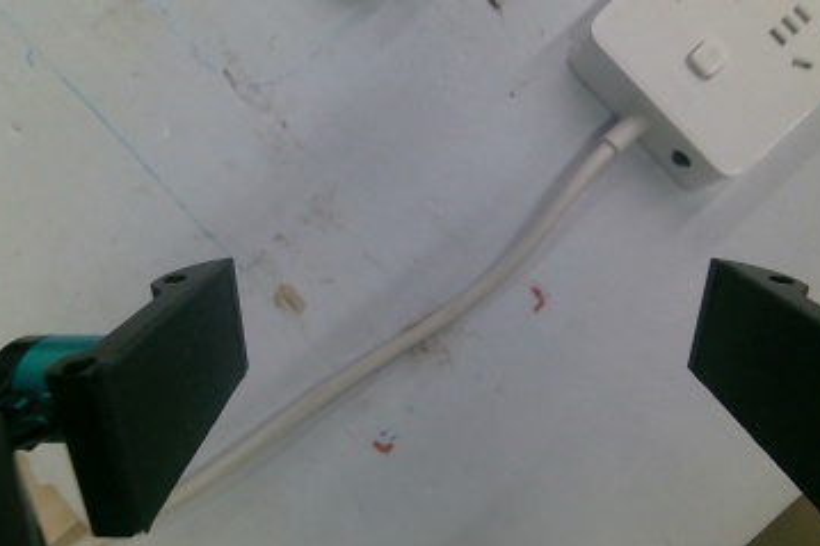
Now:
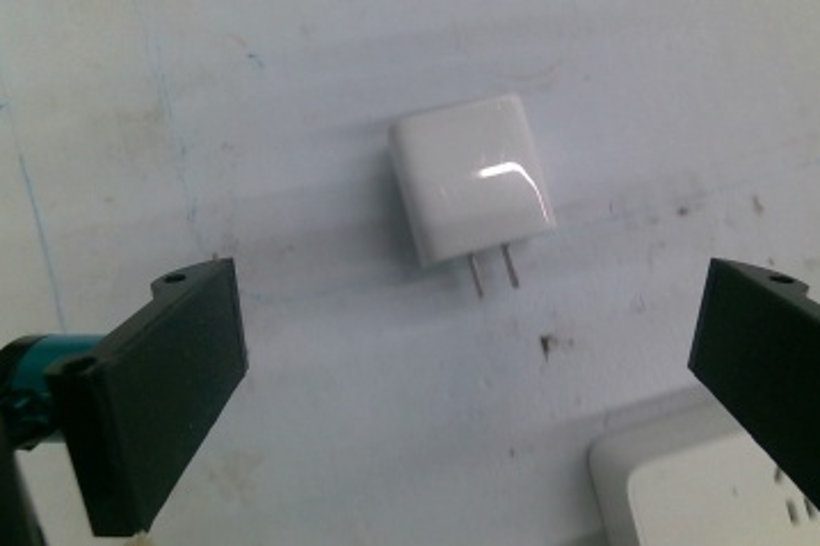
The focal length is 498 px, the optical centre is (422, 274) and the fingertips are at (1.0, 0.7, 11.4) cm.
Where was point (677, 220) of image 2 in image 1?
out of view
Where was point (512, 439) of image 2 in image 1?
[508, 85]
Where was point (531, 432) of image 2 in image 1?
[519, 72]
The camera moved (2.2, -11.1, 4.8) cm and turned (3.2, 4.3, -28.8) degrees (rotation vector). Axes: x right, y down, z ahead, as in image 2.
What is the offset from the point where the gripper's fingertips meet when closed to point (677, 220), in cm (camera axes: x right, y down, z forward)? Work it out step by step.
In image 1: out of view, so can't triangulate
Depth by eye ≈ 19.6 cm
Right of the camera = (x - centre x) · depth / focal length = (677 - 422) · 19.6 / 498 = 10.0 cm
Down from the camera = (y - centre y) · depth / focal length = (220 - 274) · 19.6 / 498 = -2.1 cm
From the fingertips = (right, down, depth) - fingertips = (10.0, -2.1, 19.6) - (1.0, 0.7, 11.4) = (9.0, -2.8, 8.2) cm
Between the fingers? no
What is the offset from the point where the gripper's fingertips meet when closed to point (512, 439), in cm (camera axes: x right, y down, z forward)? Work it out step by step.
In image 1: (508, 85)
Lens distortion: small
Corrected for the turn = (508, 85) rotated by (-3.2, -4.3, 28.8) degrees = (541, 171)
Disparity in y = 171 - 439 = -268 px
Pixels from centre = 171 - 274 = -103 px
Depth = (focal length · move down - pixels from centre · move ahead) / disparity = (498 · (-11.1) - (-103) · 4.8) / (-268) = (-5527.8 - (-494.4)) / (-268) = -5033.4 / (-268) = 18.8 cm
Right of the camera = (x - centre x) · depth / focal length = (512 - 422) · 18.8 / 498 = 3.4 cm
Down from the camera = (y - centre y) · depth / focal length = (439 - 274) · 18.8 / 498 = 6.2 cm
From the fingertips = (right, down, depth) - fingertips = (3.4, 6.2, 18.8) - (1.0, 0.7, 11.4) = (2.4, 5.5, 7.4) cm
Between the fingers? no
